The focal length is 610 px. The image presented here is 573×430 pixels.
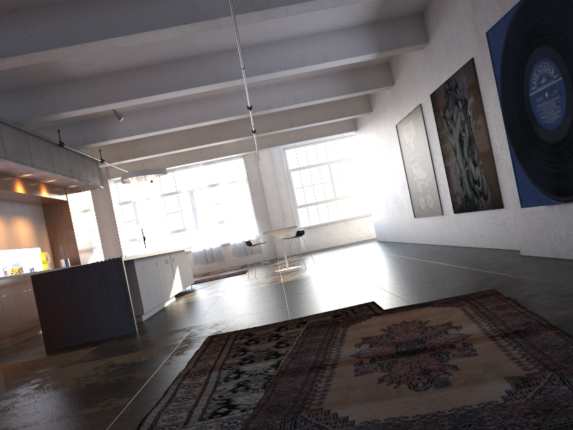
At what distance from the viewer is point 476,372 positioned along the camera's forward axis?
2833 mm

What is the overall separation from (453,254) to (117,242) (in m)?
11.8

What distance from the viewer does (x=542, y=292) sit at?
4740mm

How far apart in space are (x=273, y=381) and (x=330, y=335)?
1.14 m

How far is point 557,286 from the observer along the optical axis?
15.9ft

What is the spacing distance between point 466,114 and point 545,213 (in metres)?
2.89

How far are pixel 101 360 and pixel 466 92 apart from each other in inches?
244

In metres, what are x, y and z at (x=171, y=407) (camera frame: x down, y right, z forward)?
(1.08, -0.64, 3.41)

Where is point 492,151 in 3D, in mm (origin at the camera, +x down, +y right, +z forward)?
(-868, 2828, 8367)

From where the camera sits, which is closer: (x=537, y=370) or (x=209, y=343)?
(x=537, y=370)

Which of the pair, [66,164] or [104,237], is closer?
[66,164]

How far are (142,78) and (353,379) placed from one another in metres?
8.00

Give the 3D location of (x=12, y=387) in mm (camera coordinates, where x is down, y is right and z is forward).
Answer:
(1518, -2406, 5406)

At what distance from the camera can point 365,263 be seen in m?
11.3

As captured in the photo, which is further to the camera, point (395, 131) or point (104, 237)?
point (104, 237)

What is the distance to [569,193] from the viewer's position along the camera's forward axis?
5.99 m

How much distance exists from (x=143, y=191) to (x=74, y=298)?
46.1 ft

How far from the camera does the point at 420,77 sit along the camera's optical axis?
11079 mm

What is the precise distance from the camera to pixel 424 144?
11.6 m

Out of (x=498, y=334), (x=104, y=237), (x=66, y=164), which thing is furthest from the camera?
(x=104, y=237)

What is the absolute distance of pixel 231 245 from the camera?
21.2m

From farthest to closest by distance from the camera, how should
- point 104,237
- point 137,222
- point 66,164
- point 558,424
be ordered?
point 137,222 > point 104,237 > point 66,164 > point 558,424

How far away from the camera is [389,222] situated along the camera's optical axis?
16.6 metres
